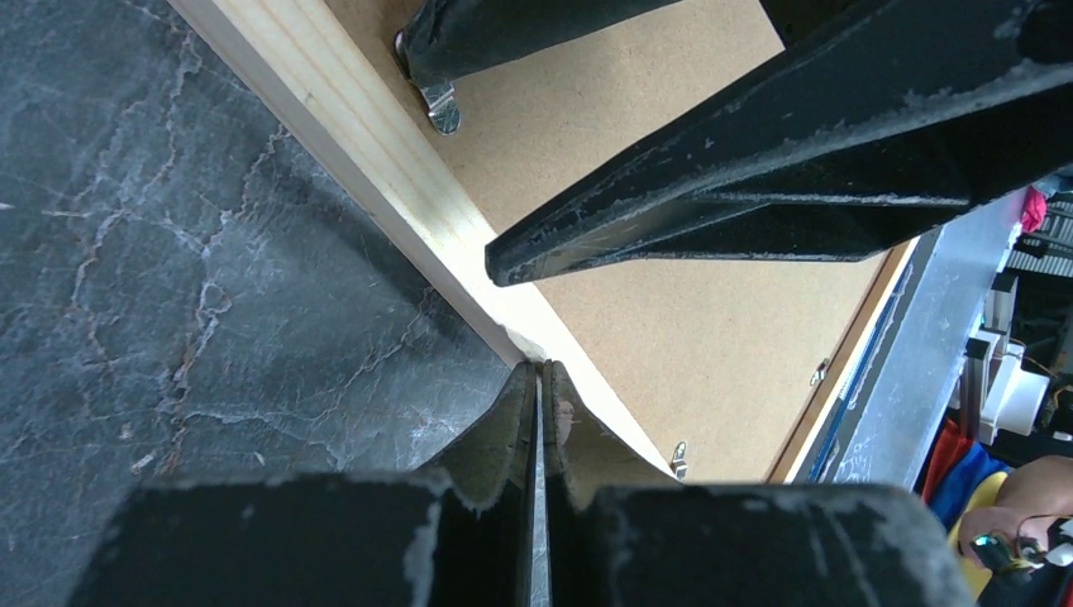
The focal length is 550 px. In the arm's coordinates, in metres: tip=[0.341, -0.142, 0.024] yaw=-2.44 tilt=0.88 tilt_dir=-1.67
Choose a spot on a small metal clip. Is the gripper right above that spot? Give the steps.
Small metal clip: pixel (444, 114)
Where the gripper would land: (499, 354)
Error right in the image ≈ -0.022 m
Error up in the image ≈ 0.067 m
Image right, in the arm's axes = (cos(yaw), sin(yaw)) = (cos(-2.44), sin(-2.44)) = (-0.764, -0.645)
Image up, in the arm's axes = (-sin(yaw), cos(yaw)) = (0.645, -0.764)
Move = error right * image right + error up * image up = -0.022 * (-0.764, -0.645) + 0.067 * (0.645, -0.764) = (0.060, -0.037) m
New position = tip + move = (0.341, -0.142) + (0.060, -0.037) = (0.401, -0.179) m
Distance to move = sqrt(0.060^2 + (-0.037)^2) = 0.070 m
Lined up (within 0.02 m)? 0.070 >= 0.02, so no
